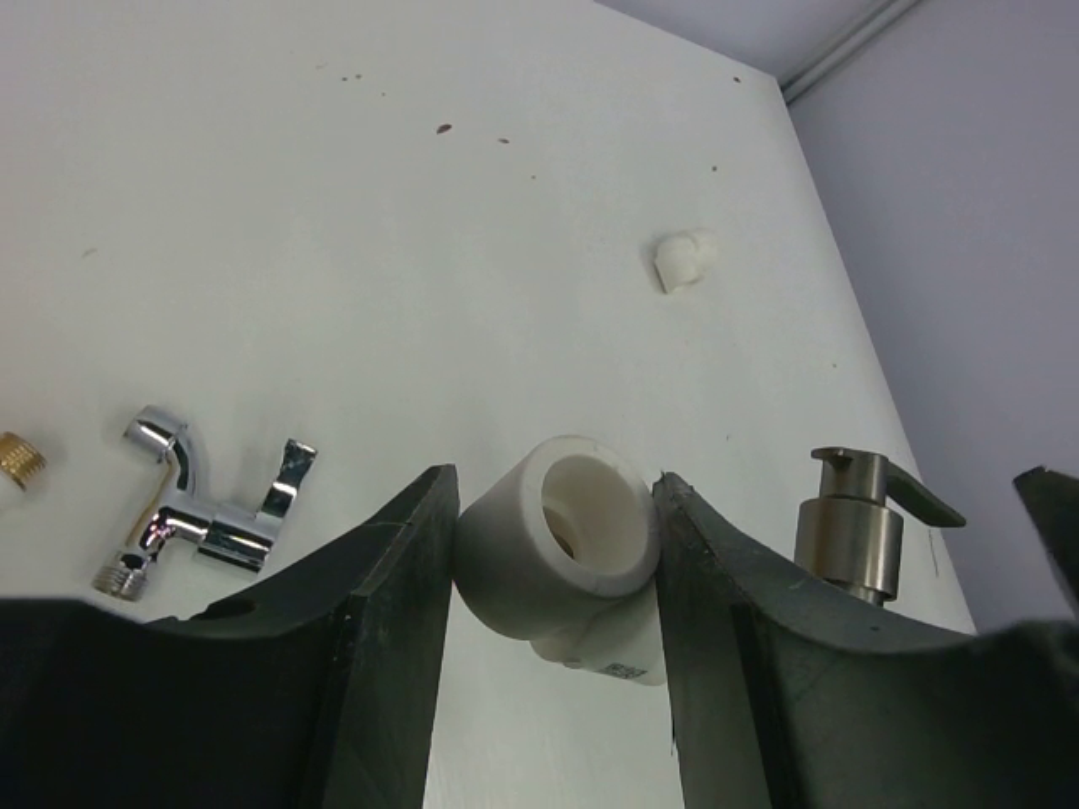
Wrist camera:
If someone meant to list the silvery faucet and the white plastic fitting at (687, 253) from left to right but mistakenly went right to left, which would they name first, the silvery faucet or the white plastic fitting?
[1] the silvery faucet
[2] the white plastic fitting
2
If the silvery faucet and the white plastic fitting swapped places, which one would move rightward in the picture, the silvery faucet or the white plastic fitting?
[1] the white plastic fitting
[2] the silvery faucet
2
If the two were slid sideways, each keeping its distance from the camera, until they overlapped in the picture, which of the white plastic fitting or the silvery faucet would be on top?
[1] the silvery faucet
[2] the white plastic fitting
1
